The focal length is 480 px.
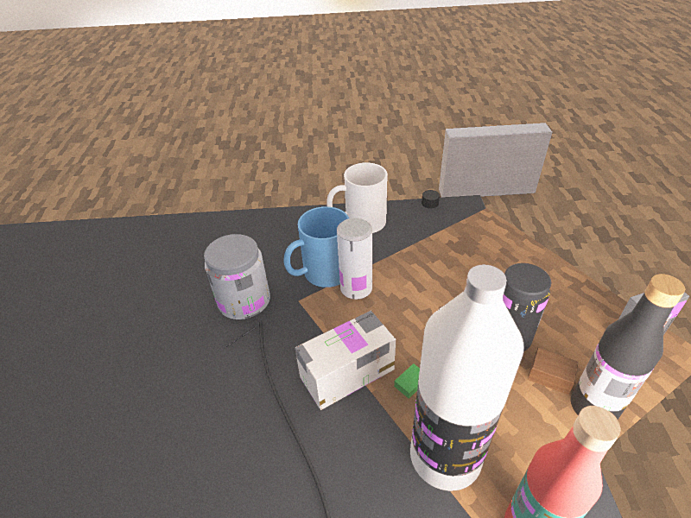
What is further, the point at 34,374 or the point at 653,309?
the point at 34,374

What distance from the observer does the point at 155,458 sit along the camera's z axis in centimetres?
60.7

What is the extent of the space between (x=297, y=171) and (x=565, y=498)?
234.8cm

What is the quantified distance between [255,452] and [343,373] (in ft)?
0.486

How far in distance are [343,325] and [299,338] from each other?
10.7 centimetres

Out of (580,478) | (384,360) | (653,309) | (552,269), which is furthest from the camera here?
(552,269)

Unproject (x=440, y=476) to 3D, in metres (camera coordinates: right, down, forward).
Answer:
(0.108, 0.245, 0.545)

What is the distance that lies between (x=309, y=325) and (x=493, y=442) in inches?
12.24

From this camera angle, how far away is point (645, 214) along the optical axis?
2.241 m

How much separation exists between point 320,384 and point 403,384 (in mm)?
122

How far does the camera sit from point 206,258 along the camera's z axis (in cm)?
70.9

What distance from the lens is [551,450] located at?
429mm

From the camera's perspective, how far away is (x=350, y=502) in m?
0.561

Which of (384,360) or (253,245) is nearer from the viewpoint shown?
(384,360)

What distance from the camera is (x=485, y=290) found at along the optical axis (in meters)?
0.375

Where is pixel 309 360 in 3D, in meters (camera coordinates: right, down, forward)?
(-0.046, 0.131, 0.621)

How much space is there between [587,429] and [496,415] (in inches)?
4.04

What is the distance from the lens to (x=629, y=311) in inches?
26.06

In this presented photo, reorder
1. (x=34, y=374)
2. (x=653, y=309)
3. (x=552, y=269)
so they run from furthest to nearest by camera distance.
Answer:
(x=552, y=269), (x=34, y=374), (x=653, y=309)

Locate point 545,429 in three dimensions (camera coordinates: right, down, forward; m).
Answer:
(0.256, 0.218, 0.616)

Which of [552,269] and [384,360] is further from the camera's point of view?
[552,269]

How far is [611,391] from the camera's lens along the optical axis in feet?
1.856

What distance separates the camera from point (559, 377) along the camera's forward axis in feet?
2.092
